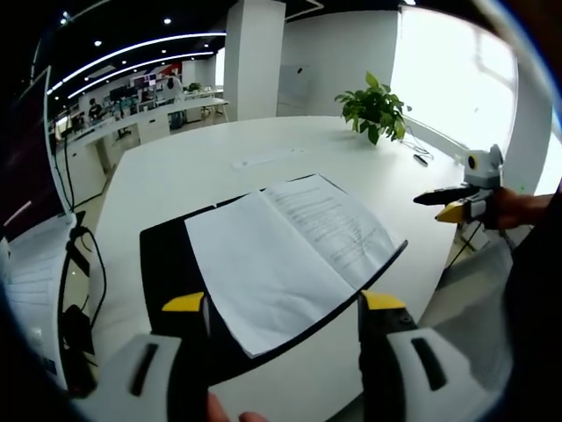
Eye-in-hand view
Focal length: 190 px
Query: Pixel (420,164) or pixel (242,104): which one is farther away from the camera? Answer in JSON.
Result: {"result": "pixel (242,104)"}
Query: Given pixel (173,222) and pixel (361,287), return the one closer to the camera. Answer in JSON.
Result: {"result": "pixel (361,287)"}
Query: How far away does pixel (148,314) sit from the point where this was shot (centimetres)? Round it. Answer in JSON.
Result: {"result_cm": 19}
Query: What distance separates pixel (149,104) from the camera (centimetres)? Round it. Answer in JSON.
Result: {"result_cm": 253}
